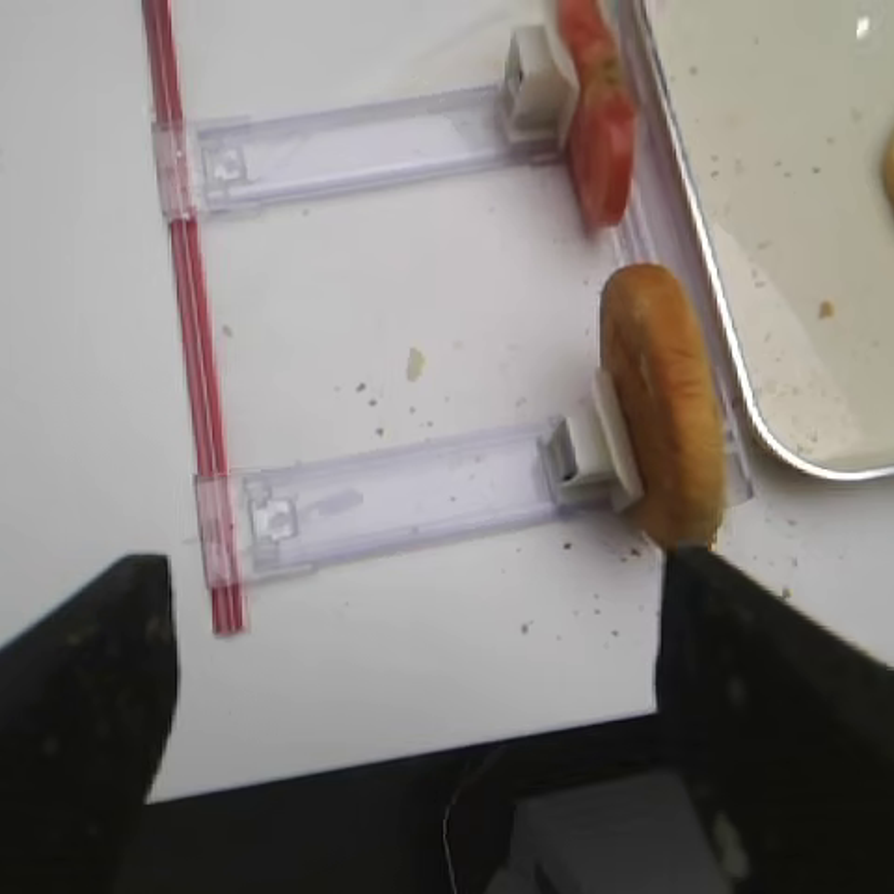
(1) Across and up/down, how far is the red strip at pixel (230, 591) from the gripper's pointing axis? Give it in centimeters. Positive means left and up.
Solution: [+6.1, -10.3]
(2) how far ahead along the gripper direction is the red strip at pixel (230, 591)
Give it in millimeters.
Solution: 164
